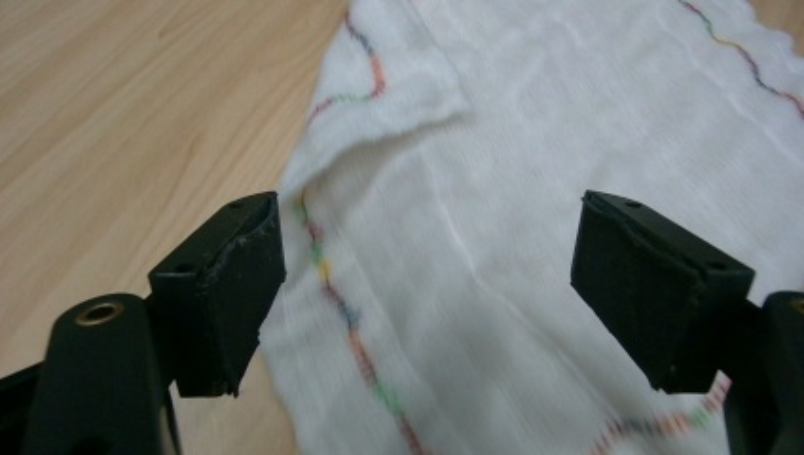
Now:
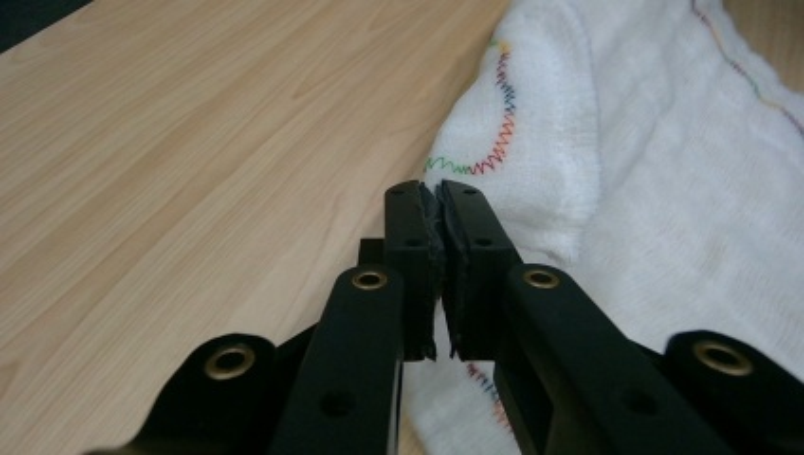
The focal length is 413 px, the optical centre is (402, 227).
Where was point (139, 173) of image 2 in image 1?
out of view
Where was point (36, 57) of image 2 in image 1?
out of view
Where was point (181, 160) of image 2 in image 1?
[30, 108]
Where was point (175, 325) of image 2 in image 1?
[7, 280]
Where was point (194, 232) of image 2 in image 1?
[38, 183]
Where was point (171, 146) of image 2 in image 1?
[20, 94]
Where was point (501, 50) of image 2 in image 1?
out of view
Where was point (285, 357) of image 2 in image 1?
on the gripper
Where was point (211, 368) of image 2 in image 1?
on the gripper
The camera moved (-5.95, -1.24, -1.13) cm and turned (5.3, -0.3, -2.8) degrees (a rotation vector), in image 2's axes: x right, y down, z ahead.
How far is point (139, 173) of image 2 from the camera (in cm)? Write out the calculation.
Same point in image 1: out of view, so can't triangulate
Depth by eye: about 20.7 cm
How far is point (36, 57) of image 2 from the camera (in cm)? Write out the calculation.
Same point in image 1: out of view, so can't triangulate
Depth by eye: about 25.4 cm
